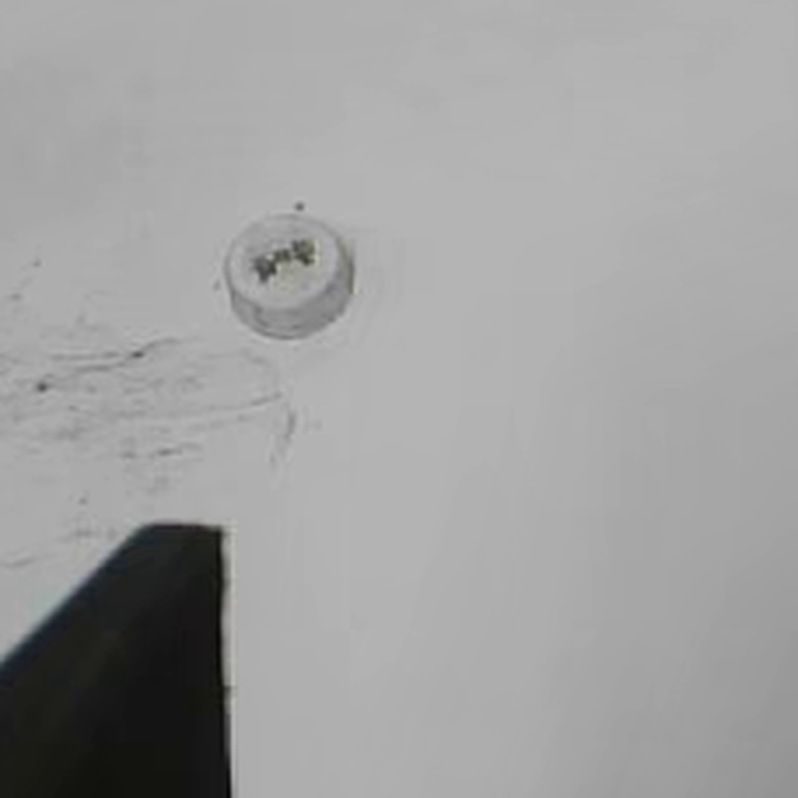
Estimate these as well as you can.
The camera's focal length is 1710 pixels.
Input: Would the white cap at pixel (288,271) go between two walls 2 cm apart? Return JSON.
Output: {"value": false}
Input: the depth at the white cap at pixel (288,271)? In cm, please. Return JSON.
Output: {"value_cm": 42.1}
